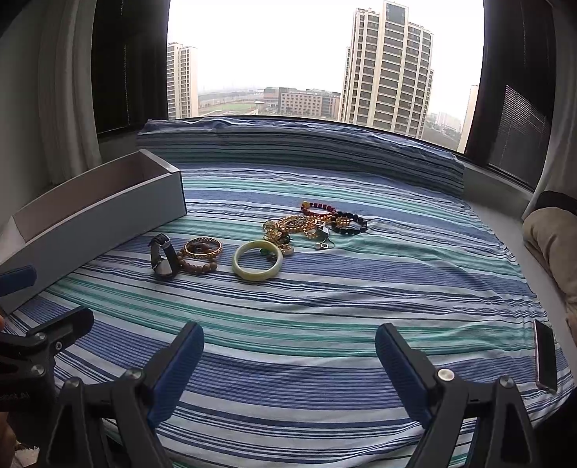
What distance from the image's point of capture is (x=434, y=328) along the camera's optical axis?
269mm

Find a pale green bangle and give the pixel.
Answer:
[257,261]

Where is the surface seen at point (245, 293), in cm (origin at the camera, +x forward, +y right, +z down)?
(31.1, -5.8, 7.9)

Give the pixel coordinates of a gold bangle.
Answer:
[204, 246]

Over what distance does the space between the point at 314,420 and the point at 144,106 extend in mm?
1115

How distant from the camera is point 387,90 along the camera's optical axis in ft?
2.379

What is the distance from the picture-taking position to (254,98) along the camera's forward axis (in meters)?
0.790

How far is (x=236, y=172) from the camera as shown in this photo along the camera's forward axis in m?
0.654

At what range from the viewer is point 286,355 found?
24.0 cm

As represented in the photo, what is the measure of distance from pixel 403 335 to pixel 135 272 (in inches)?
15.97

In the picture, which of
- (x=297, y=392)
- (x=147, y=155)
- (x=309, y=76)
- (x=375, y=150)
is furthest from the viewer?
(x=309, y=76)

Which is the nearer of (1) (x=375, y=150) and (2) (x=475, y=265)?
(2) (x=475, y=265)

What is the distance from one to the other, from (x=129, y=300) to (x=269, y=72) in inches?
32.98

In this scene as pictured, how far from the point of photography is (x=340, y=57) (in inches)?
26.83

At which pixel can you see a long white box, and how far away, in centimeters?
(96, 217), 31.6 centimeters

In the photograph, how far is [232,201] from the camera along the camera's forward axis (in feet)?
1.683

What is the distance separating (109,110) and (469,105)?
154.4 cm

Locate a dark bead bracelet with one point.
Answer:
[349,224]

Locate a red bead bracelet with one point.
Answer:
[318,208]

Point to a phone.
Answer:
(545, 356)

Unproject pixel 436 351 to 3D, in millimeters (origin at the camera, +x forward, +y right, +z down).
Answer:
(237, 191, 146)

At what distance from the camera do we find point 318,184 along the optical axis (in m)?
0.612

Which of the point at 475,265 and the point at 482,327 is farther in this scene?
the point at 475,265
